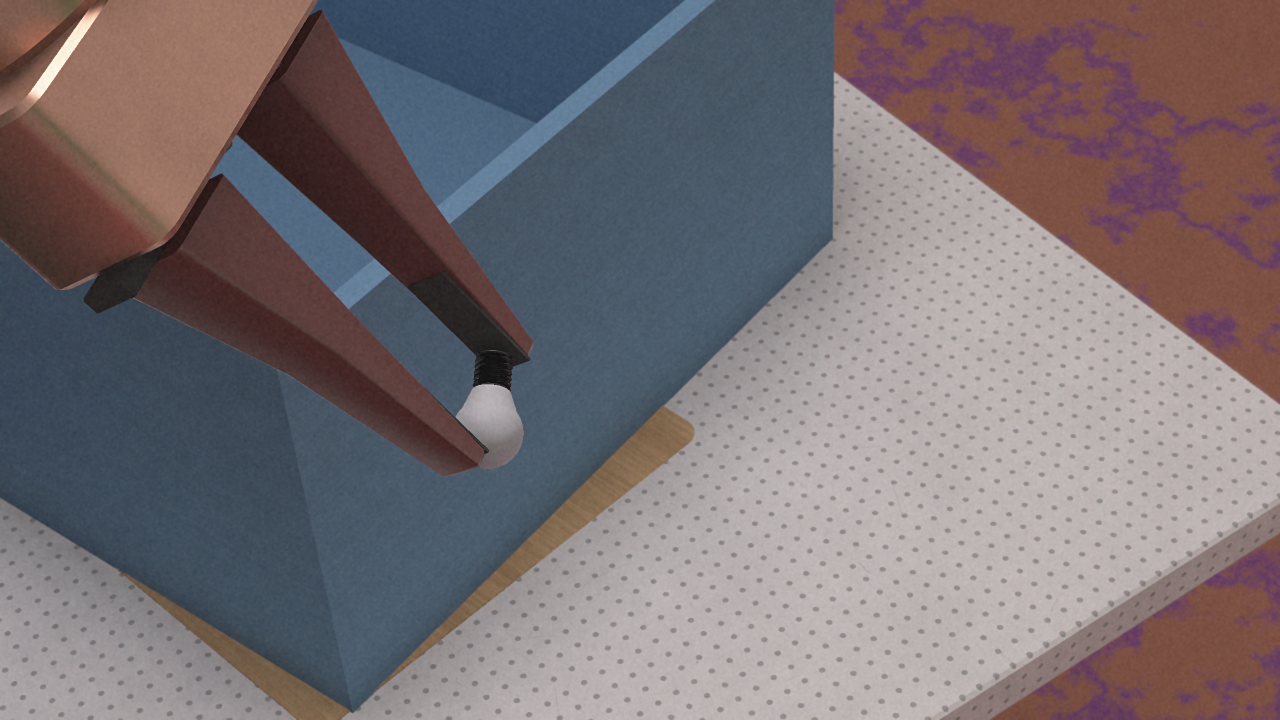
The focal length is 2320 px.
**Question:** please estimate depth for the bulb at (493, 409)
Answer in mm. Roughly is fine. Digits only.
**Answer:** 694

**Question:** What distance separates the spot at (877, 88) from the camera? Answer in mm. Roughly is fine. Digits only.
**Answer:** 2794

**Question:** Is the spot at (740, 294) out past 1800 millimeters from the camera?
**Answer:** no

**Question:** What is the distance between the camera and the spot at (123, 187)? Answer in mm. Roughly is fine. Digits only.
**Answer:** 589

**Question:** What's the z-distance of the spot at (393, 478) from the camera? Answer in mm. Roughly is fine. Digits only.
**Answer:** 1016

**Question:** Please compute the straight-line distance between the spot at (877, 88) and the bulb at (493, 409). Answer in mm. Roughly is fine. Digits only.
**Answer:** 2153

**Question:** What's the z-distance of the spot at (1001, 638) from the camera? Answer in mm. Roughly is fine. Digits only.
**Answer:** 1079

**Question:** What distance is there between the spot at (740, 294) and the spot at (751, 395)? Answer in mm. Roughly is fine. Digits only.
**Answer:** 57

